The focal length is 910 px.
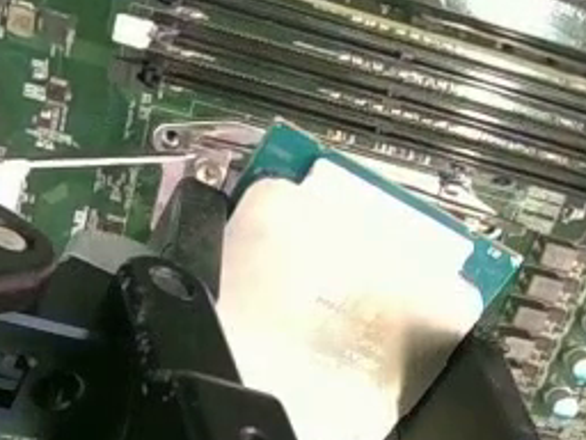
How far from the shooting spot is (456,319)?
0.14 meters

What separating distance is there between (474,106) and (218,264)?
147 mm

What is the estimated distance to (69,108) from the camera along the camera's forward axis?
0.25 metres

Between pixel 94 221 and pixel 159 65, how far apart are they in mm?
53

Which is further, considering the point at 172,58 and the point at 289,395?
the point at 172,58

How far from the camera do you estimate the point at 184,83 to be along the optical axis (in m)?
0.25

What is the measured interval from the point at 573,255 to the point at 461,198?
1.50 inches

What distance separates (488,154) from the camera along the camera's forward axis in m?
0.26

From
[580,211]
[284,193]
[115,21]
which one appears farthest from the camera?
[580,211]

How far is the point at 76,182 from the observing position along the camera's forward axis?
0.26 metres

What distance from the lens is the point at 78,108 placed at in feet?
0.83

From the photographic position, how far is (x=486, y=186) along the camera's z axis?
0.27m

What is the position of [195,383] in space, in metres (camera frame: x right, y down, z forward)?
(-0.010, 0.016, 0.088)

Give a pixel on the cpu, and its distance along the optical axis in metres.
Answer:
(346,312), 0.142 metres

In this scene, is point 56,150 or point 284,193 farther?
point 56,150

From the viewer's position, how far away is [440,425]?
142 mm

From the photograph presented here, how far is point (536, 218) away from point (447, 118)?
0.138ft

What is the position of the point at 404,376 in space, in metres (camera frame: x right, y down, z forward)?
(0.018, 0.025, 0.146)
